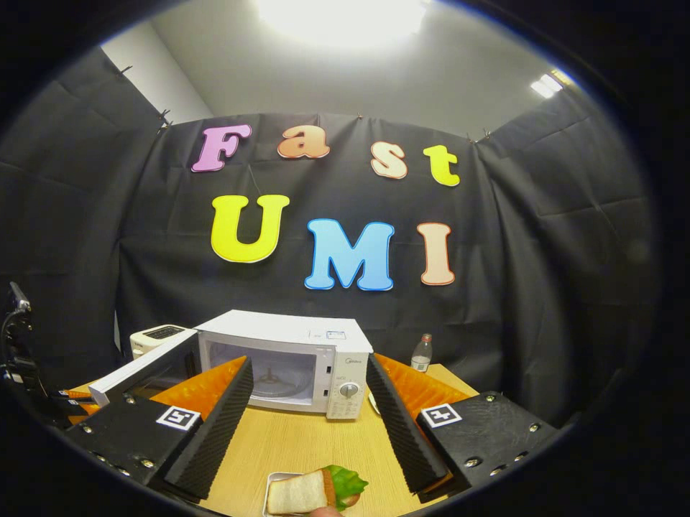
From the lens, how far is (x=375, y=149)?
3.270ft

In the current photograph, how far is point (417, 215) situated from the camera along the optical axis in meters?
0.96

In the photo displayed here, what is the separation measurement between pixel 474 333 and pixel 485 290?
227mm

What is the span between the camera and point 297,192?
0.90 m

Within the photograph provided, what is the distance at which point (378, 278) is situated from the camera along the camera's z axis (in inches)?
35.09

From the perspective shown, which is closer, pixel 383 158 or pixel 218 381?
pixel 218 381

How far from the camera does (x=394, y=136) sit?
1.04m

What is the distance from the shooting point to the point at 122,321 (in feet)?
2.20

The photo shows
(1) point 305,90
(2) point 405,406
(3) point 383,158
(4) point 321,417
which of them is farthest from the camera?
(1) point 305,90

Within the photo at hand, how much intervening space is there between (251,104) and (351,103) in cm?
110.5

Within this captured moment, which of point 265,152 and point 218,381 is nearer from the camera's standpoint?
point 218,381

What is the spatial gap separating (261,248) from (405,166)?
78.4cm

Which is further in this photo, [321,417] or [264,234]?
[264,234]

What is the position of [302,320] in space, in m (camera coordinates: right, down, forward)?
(-0.126, 0.219, 0.678)

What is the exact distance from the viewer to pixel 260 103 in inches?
73.58

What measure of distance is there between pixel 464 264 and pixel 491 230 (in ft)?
0.83

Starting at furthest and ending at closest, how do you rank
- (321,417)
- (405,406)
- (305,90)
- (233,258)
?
(305,90), (233,258), (321,417), (405,406)

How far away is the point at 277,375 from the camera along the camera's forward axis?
50.9cm

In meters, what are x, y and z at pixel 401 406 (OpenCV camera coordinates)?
(0.029, 0.076, 0.083)

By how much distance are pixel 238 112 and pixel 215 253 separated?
2.35 m

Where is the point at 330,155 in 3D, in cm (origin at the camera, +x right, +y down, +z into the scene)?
(-5.1, -53.1, 94.9)

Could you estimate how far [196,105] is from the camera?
5.151 feet

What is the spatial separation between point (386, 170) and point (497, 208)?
0.61 m
